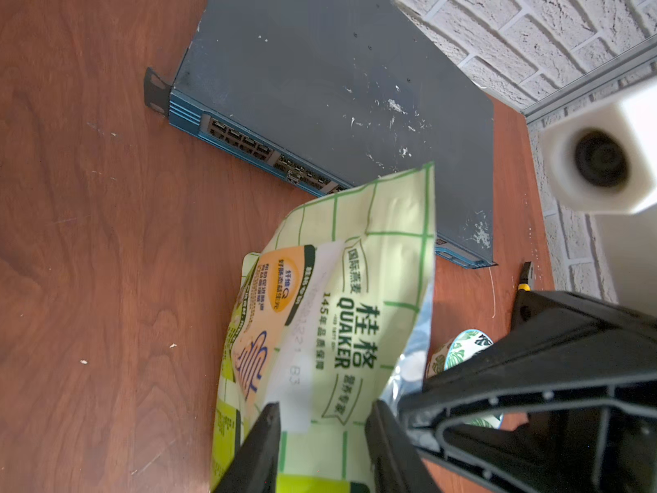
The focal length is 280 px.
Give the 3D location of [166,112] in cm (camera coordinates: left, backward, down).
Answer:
(14.3, -24.8, -11.1)

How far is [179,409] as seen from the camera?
22.0 cm

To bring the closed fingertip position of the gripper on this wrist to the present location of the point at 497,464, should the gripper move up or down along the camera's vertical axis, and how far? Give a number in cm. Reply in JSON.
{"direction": "down", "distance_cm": 1.7}

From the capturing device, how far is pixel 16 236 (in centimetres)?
19.1

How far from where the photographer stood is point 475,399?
9.0 centimetres

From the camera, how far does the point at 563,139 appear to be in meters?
0.092

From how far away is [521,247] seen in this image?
0.553 m

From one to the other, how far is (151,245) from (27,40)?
169mm

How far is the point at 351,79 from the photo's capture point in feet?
1.064

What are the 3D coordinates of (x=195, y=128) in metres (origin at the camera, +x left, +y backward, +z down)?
(0.120, -0.252, -0.100)

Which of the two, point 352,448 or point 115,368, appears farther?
point 115,368

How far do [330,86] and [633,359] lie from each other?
31.0cm

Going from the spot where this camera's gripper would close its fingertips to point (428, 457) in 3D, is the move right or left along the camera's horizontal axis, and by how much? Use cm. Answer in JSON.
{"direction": "right", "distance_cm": 3.5}

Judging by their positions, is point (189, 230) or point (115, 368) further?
point (189, 230)

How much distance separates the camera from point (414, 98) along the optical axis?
1.243ft

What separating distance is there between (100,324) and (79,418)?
6.0 centimetres

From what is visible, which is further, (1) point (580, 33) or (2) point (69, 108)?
(1) point (580, 33)

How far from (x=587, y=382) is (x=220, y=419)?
185mm

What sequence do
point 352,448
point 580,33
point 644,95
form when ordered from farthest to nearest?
point 580,33 > point 352,448 > point 644,95

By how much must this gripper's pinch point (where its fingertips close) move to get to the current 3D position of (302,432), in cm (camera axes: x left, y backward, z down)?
(0.9, -0.7, 1.1)

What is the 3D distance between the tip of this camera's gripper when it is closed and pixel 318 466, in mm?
21

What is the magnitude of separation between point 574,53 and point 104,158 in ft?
2.545

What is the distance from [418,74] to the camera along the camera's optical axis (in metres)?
0.393

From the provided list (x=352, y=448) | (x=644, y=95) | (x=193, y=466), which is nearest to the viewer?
(x=644, y=95)

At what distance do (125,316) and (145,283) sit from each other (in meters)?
0.027

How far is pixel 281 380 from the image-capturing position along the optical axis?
109mm

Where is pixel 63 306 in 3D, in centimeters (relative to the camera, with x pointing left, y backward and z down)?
(19.0, -19.6, 4.0)
